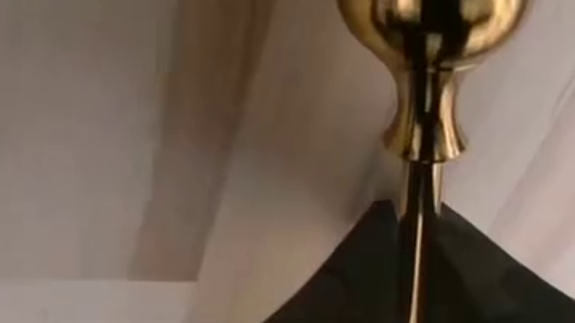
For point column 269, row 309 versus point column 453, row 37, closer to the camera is point column 453, row 37.
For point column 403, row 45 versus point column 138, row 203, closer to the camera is point column 403, row 45.
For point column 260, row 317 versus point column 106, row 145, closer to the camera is point column 106, row 145.
